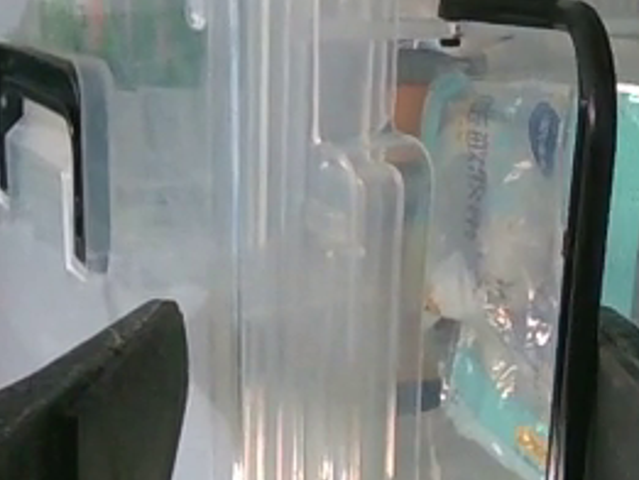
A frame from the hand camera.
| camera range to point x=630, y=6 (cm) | 17.5 |
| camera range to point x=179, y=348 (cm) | 14.8 |
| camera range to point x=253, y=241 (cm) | 13.7 |
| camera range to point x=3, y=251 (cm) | 28.0 |
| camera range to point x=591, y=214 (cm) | 11.6 |
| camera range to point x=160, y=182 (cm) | 16.6 |
